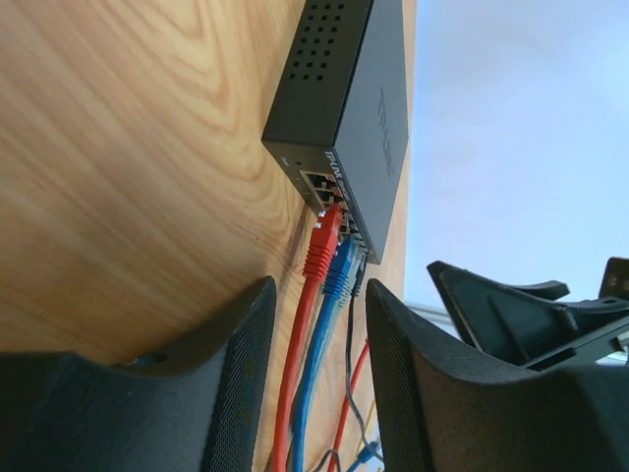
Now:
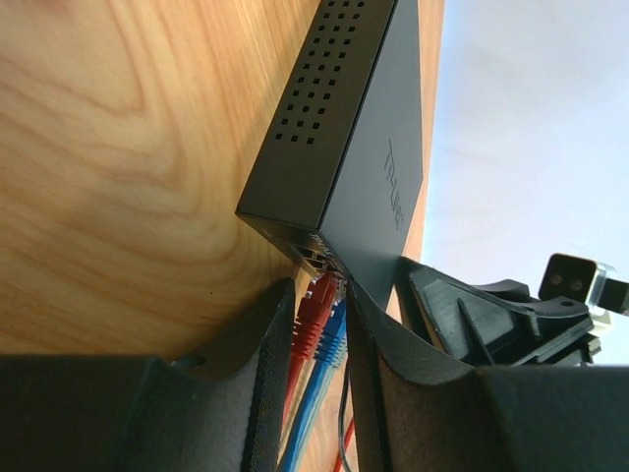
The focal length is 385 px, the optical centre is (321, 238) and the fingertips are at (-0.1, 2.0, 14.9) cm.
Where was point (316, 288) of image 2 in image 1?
[324, 219]
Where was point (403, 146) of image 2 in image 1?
[390, 97]
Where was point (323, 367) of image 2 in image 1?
[332, 301]
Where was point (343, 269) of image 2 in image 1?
[349, 197]
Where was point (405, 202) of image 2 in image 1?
[394, 155]
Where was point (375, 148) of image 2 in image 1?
[371, 92]
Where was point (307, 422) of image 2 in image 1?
[317, 360]
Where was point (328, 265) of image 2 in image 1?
[336, 194]
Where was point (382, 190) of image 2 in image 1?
[377, 133]
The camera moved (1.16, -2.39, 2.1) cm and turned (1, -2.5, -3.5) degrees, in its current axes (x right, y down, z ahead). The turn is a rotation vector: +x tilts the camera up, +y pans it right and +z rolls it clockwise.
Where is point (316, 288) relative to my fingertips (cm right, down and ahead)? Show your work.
Same point in image 1: (324, 219)
Lens distortion: small
Without the rotation = (324, 219) rotated by (-1, 2.5, 3.5) degrees = (342, 226)
Shift in y = 226 - 288 = -62 px
Pixels from centre = 226 - 238 = -12 px
Depth = (focal length * move down - pixels from centre * move ahead) / shift = (385 * (-2.39) - (-12) * 2.1) / (-62) = (-920.15 - (-25.2)) / (-62) = -894.95 / (-62) = 14.4 cm
Right of the camera = (x - centre x) * depth / focal length = (316 - 321) * 14.4 / 385 = -0.2 cm
Down from the camera = (y - centre y) * depth / focal length = (288 - 238) * 14.4 / 385 = 1.9 cm
From the fingertips = (right, down, depth) - fingertips = (-0.2, 1.9, 14.4) - (-0.1, 2.0, 14.9) = (-0.1, -0.1, -0.5) cm
Between the fingers? yes
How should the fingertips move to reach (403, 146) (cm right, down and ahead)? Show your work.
Same point in image 1: (390, 97)
Lens distortion: small
Without the rotation = (390, 97) rotated by (-1, 2.5, 3.5) degrees = (415, 108)
Shift in y = 108 - 146 = -38 px
Pixels from centre = 108 - 238 = -130 px
Depth = (focal length * move down - pixels from centre * move ahead) / shift = (385 * (-2.39) - (-130) * 2.1) / (-38) = (-920.15 - (-273)) / (-38) = -647.15 / (-38) = 17.0 cm
Right of the camera = (x - centre x) * depth / focal length = (403 - 321) * 17.0 / 385 = 3.6 cm
Down from the camera = (y - centre y) * depth / focal length = (146 - 238) * 17.0 / 385 = -4.1 cm
From the fingertips = (right, down, depth) - fingertips = (3.6, -4.1, 17.0) - (-0.1, 2.0, 14.9) = (3.7, -6.1, 2.1) cm
Between the fingers? no
